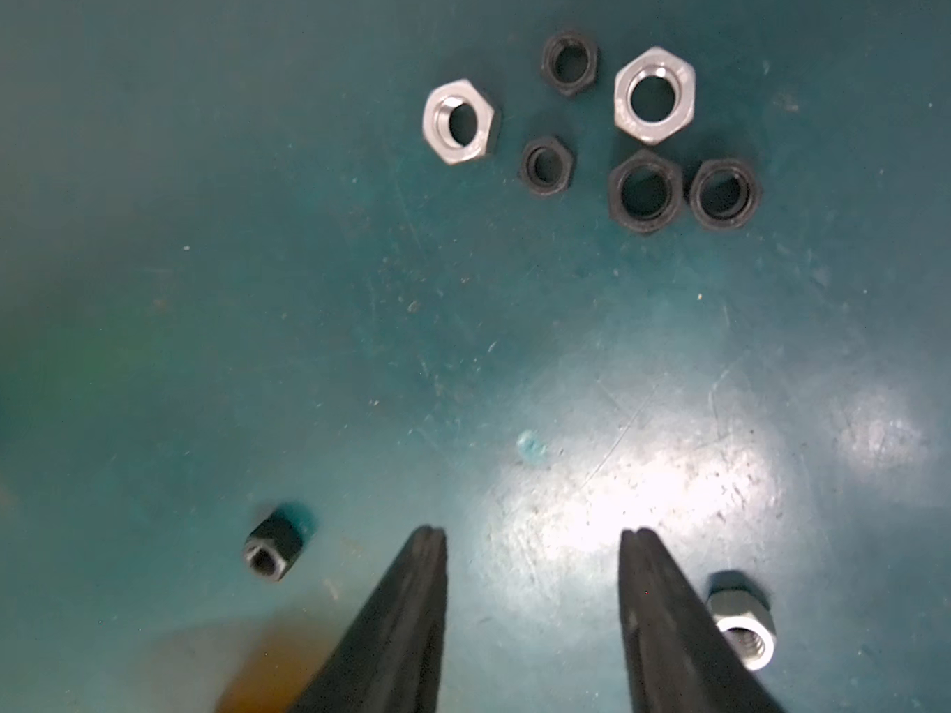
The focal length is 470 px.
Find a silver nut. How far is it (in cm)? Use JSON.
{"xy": [659, 63], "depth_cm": 14.2}
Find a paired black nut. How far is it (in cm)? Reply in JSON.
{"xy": [724, 190], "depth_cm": 15.4}
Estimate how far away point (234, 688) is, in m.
0.28
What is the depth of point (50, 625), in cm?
31.2
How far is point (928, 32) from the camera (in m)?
0.14
